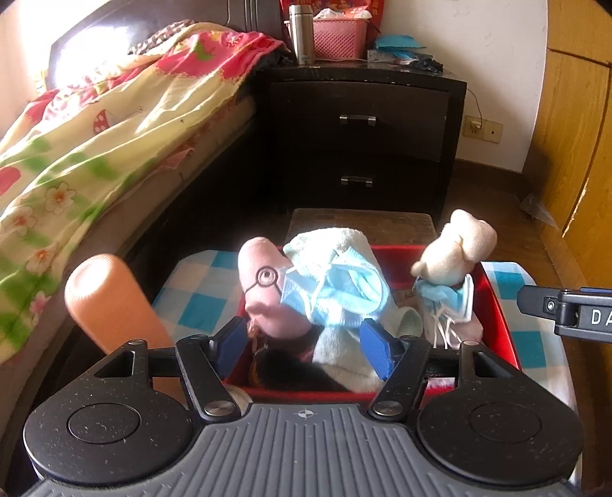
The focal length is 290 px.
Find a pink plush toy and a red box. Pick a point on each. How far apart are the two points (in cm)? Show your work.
Pink plush toy: pixel (260, 259), depth ≈ 27.4 cm
Red box: pixel (396, 259), depth ≈ 34.6 cm
Gap in the image plane ≈ 15.7 cm
Depth gap = 34.6 - 27.4 = 7.2 cm
Straight-line distance = √(gap in the image plane² + depth gap²) = √(15.7² + 7.2²) = 17.3 cm
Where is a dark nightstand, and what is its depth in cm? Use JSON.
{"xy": [358, 135], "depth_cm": 68.5}
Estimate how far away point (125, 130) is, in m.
0.41
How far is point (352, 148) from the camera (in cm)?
71.8
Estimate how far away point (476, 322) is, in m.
0.25
